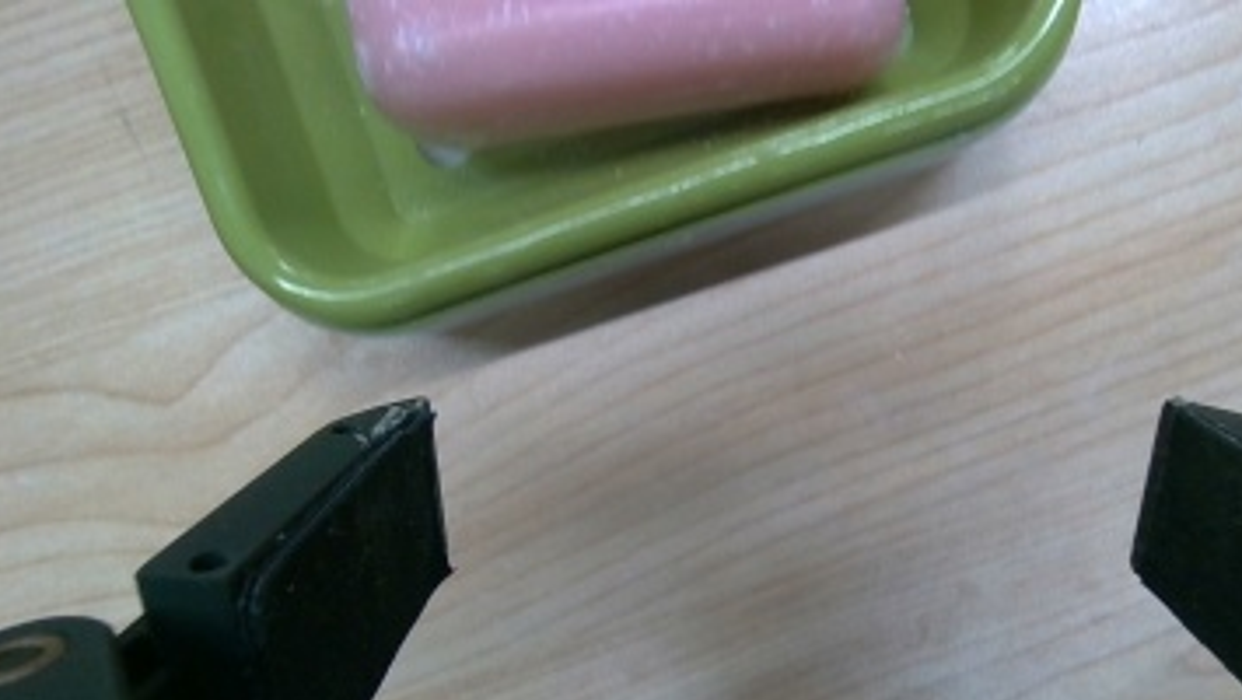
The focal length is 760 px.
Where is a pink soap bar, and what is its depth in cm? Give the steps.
Location: (484, 71)
Edge pixels: (362, 73), (876, 73)
Apparent span = 876 − 362 = 514 px
Actual span ≈ 7.0 cm
Depth = focal length × actual span / apparent span = 760 × 7.0 / 514 = 10.4 cm
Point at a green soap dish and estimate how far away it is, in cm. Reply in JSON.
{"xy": [386, 239], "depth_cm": 12.9}
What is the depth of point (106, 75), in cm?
14.2
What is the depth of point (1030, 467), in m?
0.145
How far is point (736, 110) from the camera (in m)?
0.116
